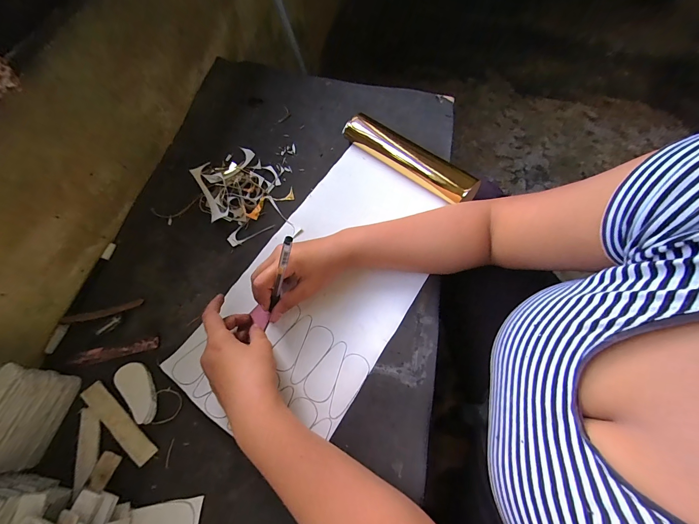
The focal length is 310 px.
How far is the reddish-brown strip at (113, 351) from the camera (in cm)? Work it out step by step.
Opposite edges: (67, 362), (159, 342)
Physical size ~ 11.4 cm
Size in the image = sqrt((159 - 67)**2 + (362 - 342)**2) = 94 px
Depth = focal length * physical size / size in the image = 310 * 11.4 / 94 = 37.6 cm
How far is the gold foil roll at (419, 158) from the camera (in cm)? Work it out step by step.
Opposite edges: (346, 123), (474, 197)
Physical size ~ 22.6 cm
Size in the image = sqrt((474 - 346)**2 + (197 - 123)**2) = 148 px
Depth = focal length * physical size / size in the image = 310 * 22.6 / 148 = 47.3 cm
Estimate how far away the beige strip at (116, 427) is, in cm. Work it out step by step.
Opposite edges: (88, 387), (149, 459)
Physical size ~ 10.4 cm
Size in the image = sqrt((149 - 88)**2 + (459 - 387)**2) = 94 px
Depth = focal length * physical size / size in the image = 310 * 10.4 / 94 = 34.3 cm
